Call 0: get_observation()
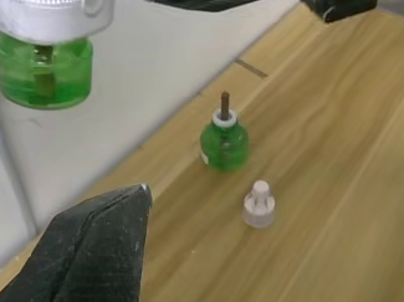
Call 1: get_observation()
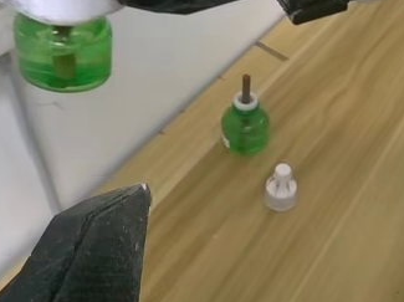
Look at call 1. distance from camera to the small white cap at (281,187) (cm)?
Somewhere near 38.7 centimetres.
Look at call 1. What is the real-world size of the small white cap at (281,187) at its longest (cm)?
Roughly 3.8 centimetres.
